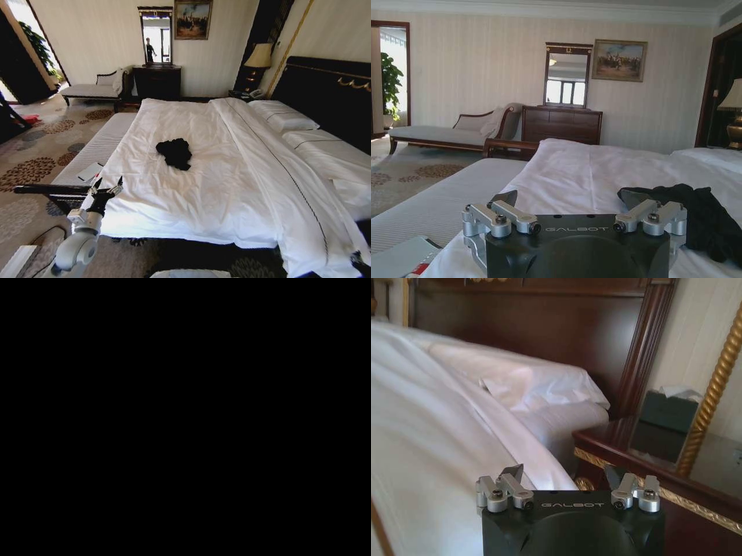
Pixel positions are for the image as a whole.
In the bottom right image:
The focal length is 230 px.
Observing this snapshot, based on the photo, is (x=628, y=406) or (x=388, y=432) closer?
(x=388, y=432)

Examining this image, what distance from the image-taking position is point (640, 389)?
3.139 feet

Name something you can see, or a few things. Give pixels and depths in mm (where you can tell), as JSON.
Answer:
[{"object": "pillows", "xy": [538, 385]}, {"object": "headboard", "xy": [544, 330]}, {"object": "dark tissue box", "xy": [669, 407], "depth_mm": 776}]

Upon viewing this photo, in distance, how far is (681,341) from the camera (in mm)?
913

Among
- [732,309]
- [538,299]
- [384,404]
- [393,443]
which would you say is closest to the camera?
[393,443]

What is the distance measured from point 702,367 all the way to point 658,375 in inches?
6.37

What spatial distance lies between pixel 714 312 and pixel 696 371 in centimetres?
22.1

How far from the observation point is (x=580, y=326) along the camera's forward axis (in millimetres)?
1046

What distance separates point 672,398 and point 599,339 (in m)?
0.42

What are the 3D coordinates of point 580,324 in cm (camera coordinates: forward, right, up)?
(104.1, 12.7, 43.4)

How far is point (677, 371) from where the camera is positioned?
934mm

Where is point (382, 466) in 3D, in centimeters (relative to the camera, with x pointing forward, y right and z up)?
(27.2, -20.6, -5.8)

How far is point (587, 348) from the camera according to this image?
40.99 inches

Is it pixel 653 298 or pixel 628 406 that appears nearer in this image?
pixel 653 298

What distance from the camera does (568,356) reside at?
1.10m

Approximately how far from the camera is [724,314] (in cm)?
83.6

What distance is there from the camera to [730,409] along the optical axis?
0.86 meters

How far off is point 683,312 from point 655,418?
465 millimetres
